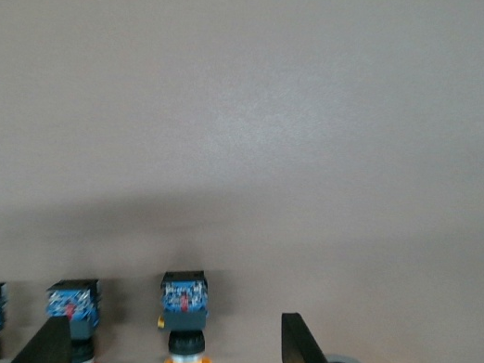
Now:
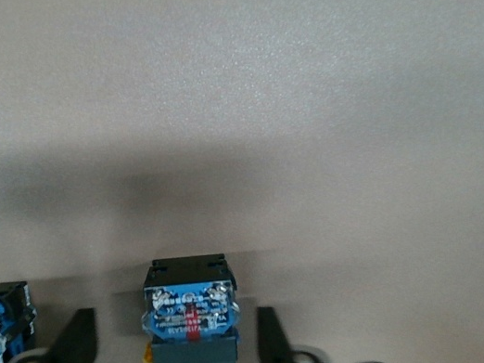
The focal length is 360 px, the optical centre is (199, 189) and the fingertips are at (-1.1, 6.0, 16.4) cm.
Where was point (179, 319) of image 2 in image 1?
[178, 300]
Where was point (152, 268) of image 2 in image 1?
[166, 275]
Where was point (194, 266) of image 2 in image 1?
[187, 275]
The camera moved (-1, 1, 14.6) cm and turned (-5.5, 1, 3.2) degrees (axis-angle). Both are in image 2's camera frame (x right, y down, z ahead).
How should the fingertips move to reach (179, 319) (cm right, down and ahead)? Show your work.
Same point in image 1: (178, 300)
Lens distortion: small
With the camera's turn undone = (178, 300) rotated by (5.5, -1, -3.2) degrees = (177, 264)
Disparity in y = 264 - 319 = -55 px
Pixels from centre = 264 - 189 = 75 px
Depth = (focal length · move down - pixels from centre · move ahead) / disparity = (360 · 1 - 75 · 14.6) / (-55) = (360 - 1095) / (-55) = -735 / (-55) = 13.4 cm
Right of the camera = (x - centre x) · depth / focal length = (179 - 199) · 13.4 / 360 = -0.7 cm
Down from the camera = (y - centre y) · depth / focal length = (319 - 189) · 13.4 / 360 = 4.8 cm
Offset = (right, down, depth) - fingertips = (-0.7, 4.8, 13.4) - (-1.1, 6.0, 16.4) = (0.4, -1.2, -3.0) cm
Between the fingers? maybe
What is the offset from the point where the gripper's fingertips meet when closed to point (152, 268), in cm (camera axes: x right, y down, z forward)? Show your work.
Same point in image 1: (166, 275)
Lens distortion: small
With the camera's turn undone = (166, 275) rotated by (5.5, -1, -3.2) degrees = (164, 241)
Disparity in y = 241 - 268 = -27 px
Pixels from centre = 241 - 189 = 52 px
Depth = (focal length · move down - pixels from centre · move ahead) / disparity = (360 · 1 - 52 · 14.6) / (-27) = (360 - 759.2) / (-27) = -399.2 / (-27) = 14.8 cm
Right of the camera = (x - centre x) · depth / focal length = (152 - 199) · 14.8 / 360 = -1.9 cm
Down from the camera = (y - centre y) · depth / focal length = (268 - 189) · 14.8 / 360 = 3.2 cm
Offset = (right, down, depth) - fingertips = (-1.9, 3.2, 14.8) - (-1.1, 6.0, 16.4) = (-0.8, -2.8, -1.6) cm
Between the fingers? no
